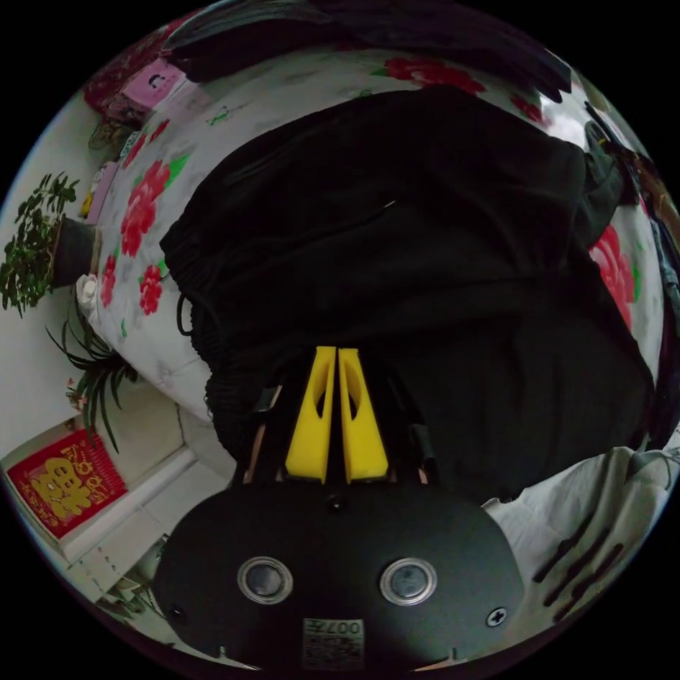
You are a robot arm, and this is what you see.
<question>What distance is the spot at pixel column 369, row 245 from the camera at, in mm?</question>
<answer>141</answer>
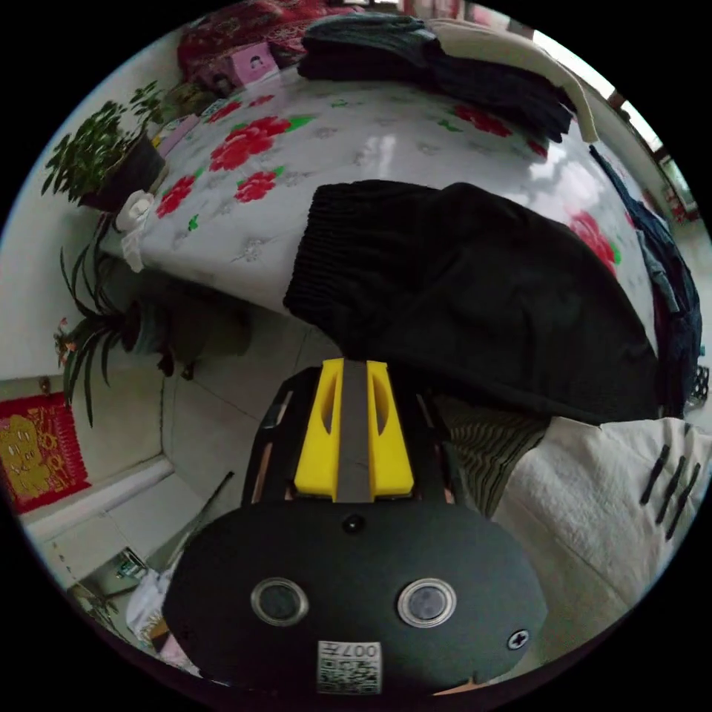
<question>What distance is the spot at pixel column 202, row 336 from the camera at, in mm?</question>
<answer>732</answer>
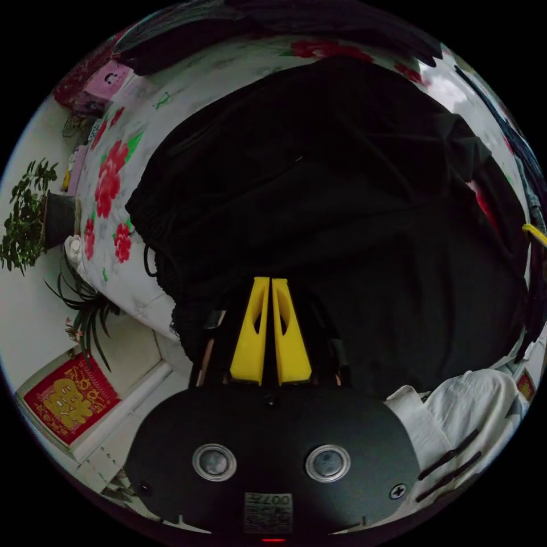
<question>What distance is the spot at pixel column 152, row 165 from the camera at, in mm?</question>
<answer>137</answer>
